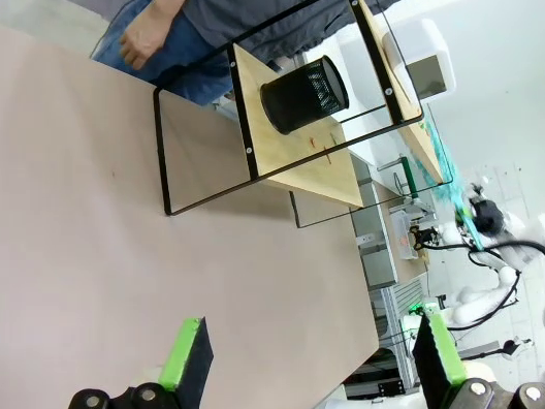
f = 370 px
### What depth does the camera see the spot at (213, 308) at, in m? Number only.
0.555

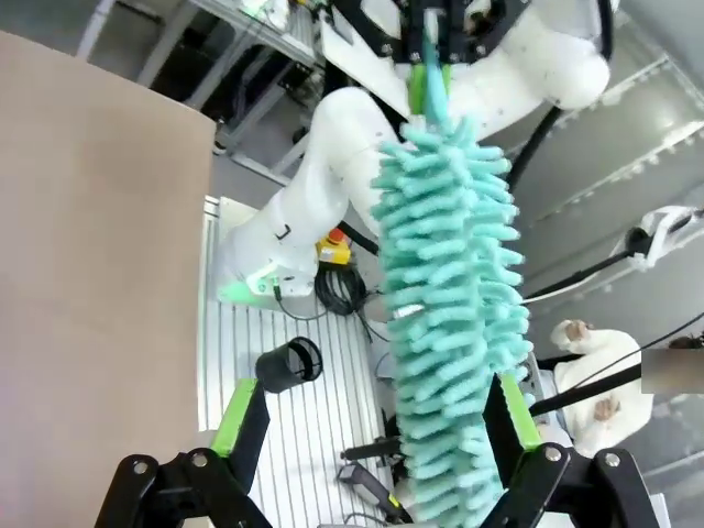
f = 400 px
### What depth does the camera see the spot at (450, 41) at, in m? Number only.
0.210

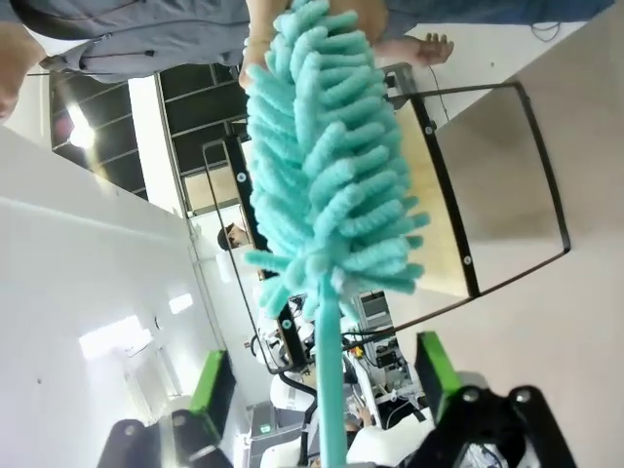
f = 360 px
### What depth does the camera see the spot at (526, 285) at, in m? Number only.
0.528

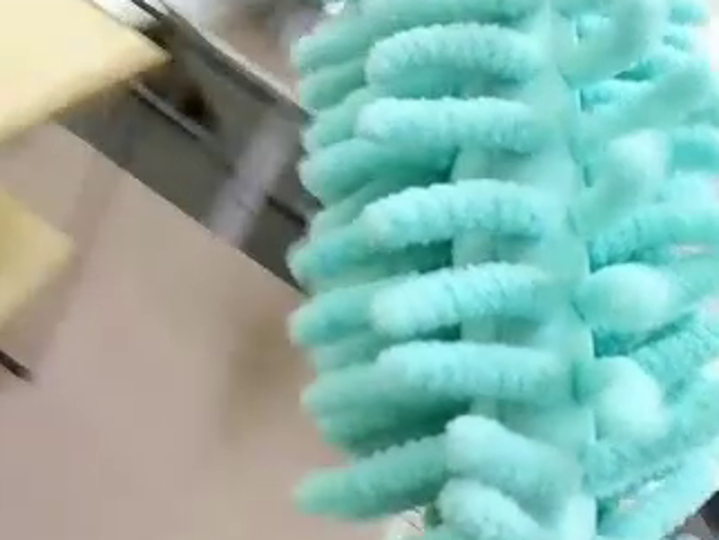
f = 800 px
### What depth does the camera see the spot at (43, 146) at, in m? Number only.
1.128

